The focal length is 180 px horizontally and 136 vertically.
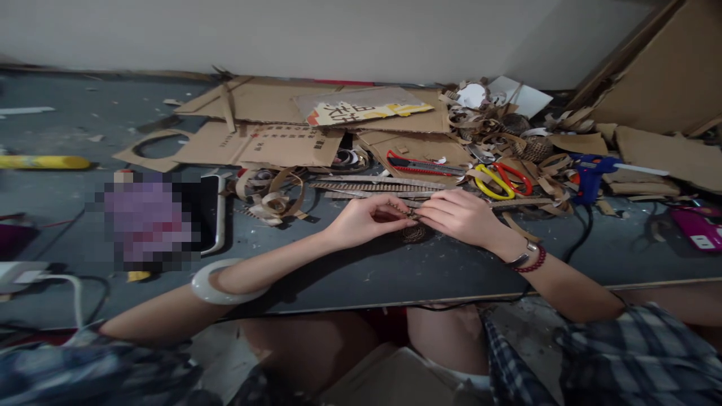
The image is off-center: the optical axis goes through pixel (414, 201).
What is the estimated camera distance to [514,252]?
0.224 m

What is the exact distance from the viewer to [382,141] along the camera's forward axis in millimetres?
341

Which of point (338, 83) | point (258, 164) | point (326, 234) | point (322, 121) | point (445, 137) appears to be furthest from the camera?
point (338, 83)

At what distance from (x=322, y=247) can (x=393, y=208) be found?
10.6 cm

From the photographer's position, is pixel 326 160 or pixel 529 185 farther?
pixel 529 185

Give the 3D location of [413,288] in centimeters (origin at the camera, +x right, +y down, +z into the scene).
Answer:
(-0.1, 15.2, 23.7)

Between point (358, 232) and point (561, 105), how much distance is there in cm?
73.8

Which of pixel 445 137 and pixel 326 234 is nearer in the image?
pixel 326 234

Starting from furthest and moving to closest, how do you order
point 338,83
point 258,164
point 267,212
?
1. point 338,83
2. point 258,164
3. point 267,212

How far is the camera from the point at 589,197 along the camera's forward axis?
12.45 inches

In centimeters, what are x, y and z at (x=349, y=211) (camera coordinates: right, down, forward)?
(-7.7, 1.5, 21.2)

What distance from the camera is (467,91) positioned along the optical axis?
40.0 centimetres

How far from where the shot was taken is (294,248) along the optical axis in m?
0.201

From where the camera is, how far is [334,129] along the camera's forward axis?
0.343 m

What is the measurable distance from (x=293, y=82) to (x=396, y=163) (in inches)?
16.25

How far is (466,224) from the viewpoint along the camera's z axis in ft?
0.652

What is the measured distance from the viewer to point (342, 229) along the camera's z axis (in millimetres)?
208

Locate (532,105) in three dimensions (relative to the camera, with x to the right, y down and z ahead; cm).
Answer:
(28.3, -30.8, 43.0)

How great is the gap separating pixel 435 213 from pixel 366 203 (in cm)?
8.5

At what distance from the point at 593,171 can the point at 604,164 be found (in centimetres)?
2.0

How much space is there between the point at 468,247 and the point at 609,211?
11.68 inches

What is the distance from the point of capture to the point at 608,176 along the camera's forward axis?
350 mm

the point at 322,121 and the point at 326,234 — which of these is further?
the point at 322,121
